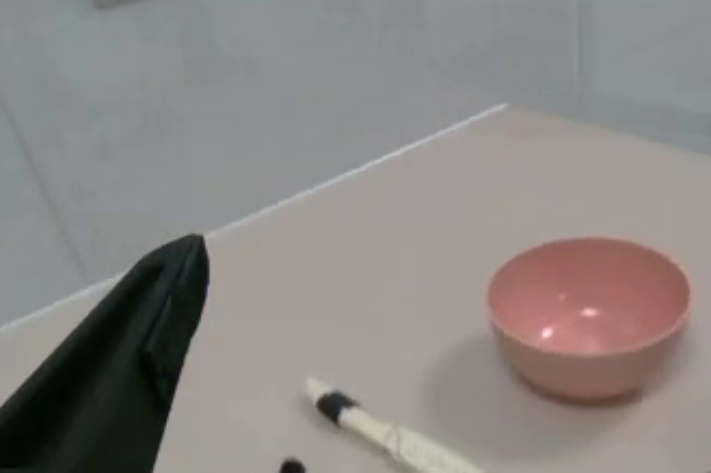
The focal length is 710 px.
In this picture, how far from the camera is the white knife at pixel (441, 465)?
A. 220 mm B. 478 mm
B
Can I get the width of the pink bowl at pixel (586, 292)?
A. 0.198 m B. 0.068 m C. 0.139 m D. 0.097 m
C
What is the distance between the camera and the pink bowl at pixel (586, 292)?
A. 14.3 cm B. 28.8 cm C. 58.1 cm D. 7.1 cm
C
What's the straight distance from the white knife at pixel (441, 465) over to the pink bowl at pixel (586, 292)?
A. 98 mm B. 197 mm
B
